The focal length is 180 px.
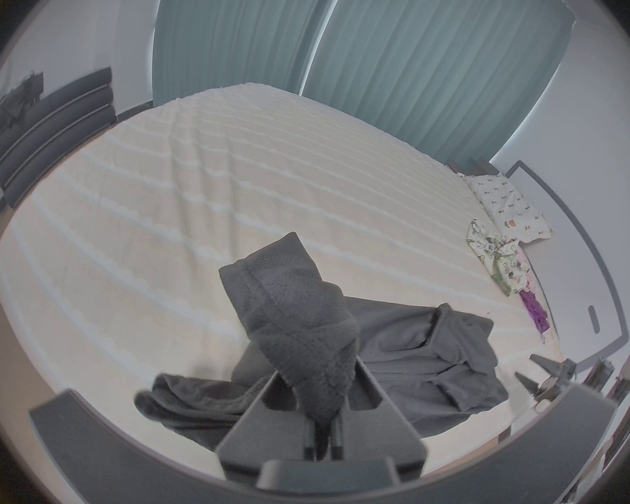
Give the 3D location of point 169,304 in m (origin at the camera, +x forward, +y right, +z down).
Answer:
(0.162, -0.156, 0.057)

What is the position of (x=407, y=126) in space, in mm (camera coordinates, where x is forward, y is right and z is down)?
(1179, 744, -1009)

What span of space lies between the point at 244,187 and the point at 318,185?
0.498 ft

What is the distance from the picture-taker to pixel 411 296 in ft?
0.916

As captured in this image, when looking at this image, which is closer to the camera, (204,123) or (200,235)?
(200,235)

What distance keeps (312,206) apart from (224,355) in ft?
0.851

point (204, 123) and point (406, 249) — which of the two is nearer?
point (406, 249)

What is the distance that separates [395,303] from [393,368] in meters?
0.105

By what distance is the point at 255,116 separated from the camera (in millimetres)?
492

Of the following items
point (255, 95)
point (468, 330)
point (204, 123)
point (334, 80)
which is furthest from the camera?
point (334, 80)

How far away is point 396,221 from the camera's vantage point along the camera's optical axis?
15.40 inches

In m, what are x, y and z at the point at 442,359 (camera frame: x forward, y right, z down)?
(0.214, 0.190, 0.164)

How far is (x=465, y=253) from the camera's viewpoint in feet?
1.431

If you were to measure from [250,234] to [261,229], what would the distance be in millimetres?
18

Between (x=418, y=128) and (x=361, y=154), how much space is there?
1.131m

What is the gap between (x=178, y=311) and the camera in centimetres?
16.2

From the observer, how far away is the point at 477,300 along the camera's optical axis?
1.113 ft

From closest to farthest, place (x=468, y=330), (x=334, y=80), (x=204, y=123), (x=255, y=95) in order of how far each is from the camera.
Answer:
(x=468, y=330), (x=204, y=123), (x=255, y=95), (x=334, y=80)

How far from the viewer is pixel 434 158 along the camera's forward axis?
1339 mm

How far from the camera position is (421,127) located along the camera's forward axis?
115.2 centimetres

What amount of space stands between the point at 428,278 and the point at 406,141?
1.477m

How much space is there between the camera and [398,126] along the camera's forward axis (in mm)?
1194

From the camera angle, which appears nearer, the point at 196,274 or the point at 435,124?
the point at 196,274
